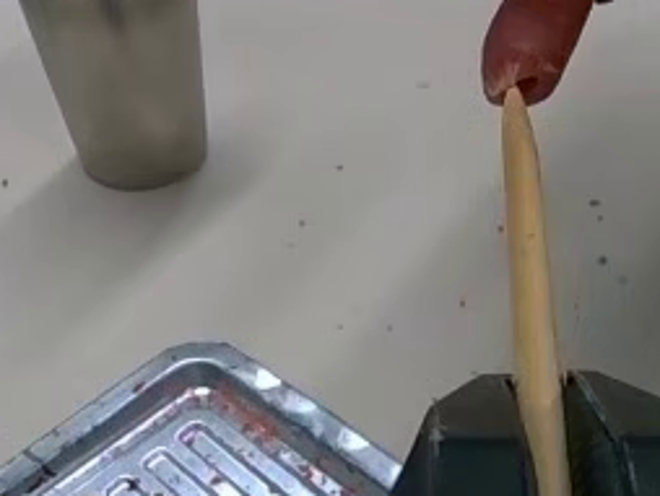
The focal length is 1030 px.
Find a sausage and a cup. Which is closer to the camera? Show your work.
Sausage: at (523, 50), depth ~ 16.1 cm
Cup: at (118, 40), depth ~ 33.1 cm
Compare the depths: 16.1 < 33.1
Closer to the camera: sausage
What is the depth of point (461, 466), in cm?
7.5
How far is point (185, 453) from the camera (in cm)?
27.9
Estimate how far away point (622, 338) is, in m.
0.324
